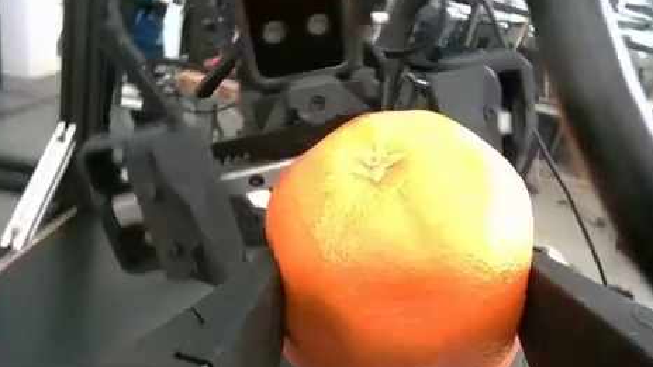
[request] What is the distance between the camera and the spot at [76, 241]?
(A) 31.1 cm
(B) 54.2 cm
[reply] (B)
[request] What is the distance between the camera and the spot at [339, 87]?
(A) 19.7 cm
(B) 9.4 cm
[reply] (A)
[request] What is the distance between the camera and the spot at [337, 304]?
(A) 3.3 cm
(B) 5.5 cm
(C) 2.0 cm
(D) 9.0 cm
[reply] (D)
